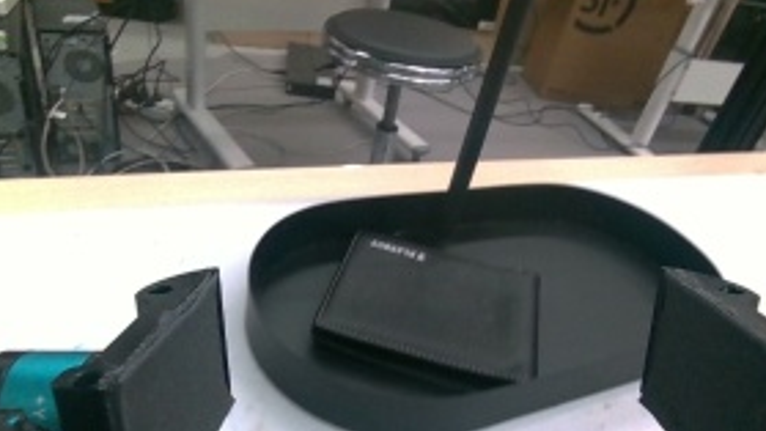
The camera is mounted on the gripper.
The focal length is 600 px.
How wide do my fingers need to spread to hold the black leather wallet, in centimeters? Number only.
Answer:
11.0
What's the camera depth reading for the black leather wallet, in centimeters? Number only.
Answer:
31.1
